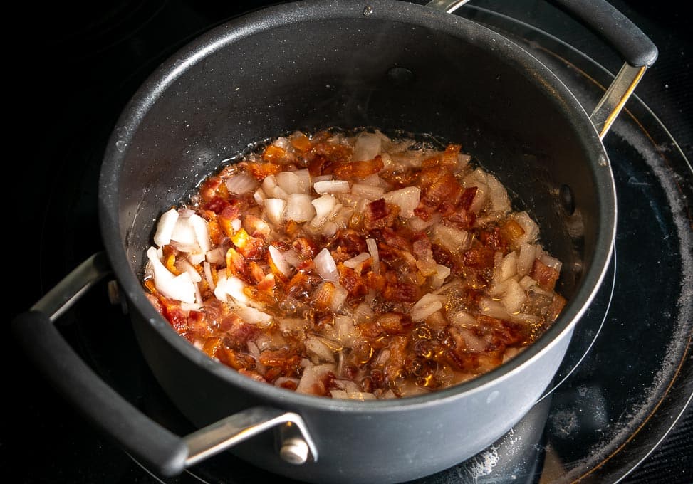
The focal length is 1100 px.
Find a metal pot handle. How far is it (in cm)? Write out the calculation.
Position in the image: (121, 410)
Edges: (14, 318), (300, 463)
Size in the image = sqrt((300 - 14)^2 + (463 - 318)^2) = 321 px
True size: about 11.2 cm
Distance from the camera = focal length * true size / size in the image = 1100 * 11.2 / 321 = 38.4 cm
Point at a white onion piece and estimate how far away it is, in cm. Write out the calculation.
Position in the image: (171, 280)
Edges: (147, 255), (194, 302)
Size in the image = sqrt((194 - 147)^2 + (302 - 255)^2) = 66 px
True size: about 3.0 cm
Distance from the camera = focal length * true size / size in the image = 1100 * 3.0 / 66 = 50.0 cm
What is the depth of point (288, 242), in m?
0.53
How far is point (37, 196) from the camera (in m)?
0.52
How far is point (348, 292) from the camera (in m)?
0.51
